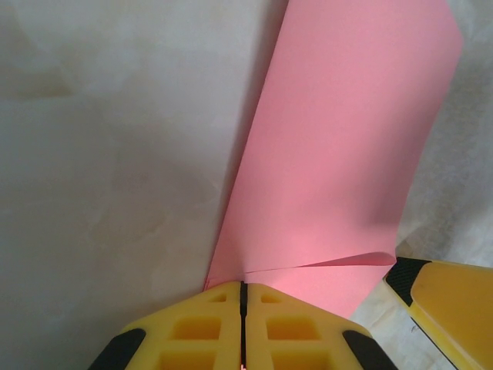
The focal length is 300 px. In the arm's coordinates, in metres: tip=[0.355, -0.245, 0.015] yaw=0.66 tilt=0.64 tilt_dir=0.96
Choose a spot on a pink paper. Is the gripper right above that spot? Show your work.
Pink paper: pixel (360, 73)
Going straight down, the gripper lands at: (240, 294)
Gap right in the picture ≈ 0.046 m
Gap up in the picture ≈ 0.068 m
Picture right, in the arm's axes = (cos(yaw), sin(yaw)) = (cos(0.66), sin(0.66)) = (0.790, 0.613)
Picture up, in the arm's axes = (-sin(yaw), cos(yaw)) = (-0.613, 0.790)
Move = gap right × picture right + gap up × picture up = 0.046 × (0.790, 0.613) + 0.068 × (-0.613, 0.790) = (-0.005, 0.082) m
Goal = tip + move = (0.355, -0.245) + (-0.005, 0.082) = (0.350, -0.163) m
Length of the move = √((-0.005)² + 0.082²) = 0.082 m
Lined up (within 0.02 m)? 0.082 ≥ 0.02, so no
